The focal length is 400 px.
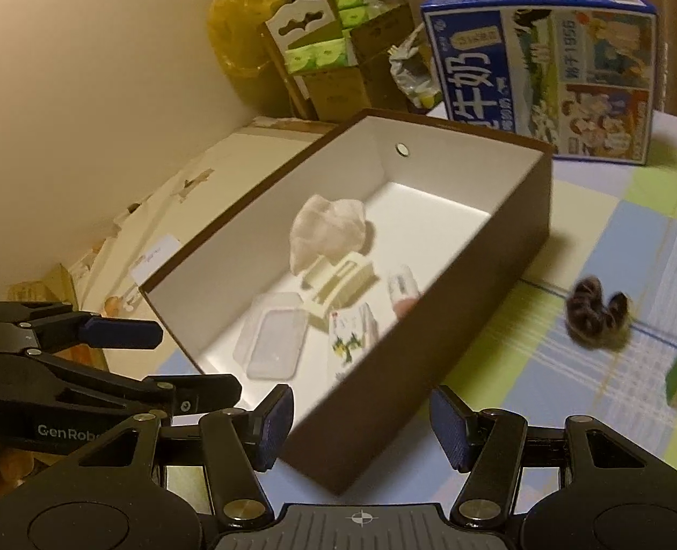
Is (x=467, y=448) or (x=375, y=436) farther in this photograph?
(x=375, y=436)

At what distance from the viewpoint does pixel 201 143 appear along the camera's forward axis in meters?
1.590

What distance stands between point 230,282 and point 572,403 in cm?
34.6

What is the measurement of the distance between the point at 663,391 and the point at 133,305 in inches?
45.82

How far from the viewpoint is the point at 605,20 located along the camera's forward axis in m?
0.284

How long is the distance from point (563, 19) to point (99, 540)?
0.489m

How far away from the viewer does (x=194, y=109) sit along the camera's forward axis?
1493 millimetres

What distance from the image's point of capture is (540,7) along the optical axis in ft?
1.018

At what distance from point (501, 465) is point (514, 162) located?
13.44 inches

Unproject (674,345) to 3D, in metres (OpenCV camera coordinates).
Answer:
(0.284, 0.056, 0.249)

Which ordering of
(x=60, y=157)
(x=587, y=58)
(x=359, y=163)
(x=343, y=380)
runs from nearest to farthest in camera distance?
1. (x=343, y=380)
2. (x=587, y=58)
3. (x=359, y=163)
4. (x=60, y=157)

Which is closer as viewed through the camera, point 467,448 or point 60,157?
point 467,448

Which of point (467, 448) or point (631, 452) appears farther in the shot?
point (467, 448)

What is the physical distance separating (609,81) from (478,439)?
44.6 centimetres

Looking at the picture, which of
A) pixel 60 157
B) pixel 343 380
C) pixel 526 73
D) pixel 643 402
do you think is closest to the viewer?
pixel 343 380

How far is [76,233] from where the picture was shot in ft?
4.468

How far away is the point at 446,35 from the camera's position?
1.256 feet

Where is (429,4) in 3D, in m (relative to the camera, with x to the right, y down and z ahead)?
(0.095, -0.300, 0.363)

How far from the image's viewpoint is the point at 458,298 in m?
0.273

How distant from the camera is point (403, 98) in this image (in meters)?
1.264

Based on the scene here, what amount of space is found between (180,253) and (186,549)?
357mm

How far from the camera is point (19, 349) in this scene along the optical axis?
0.401 feet

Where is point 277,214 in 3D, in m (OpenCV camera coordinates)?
(-0.066, -0.066, 0.429)
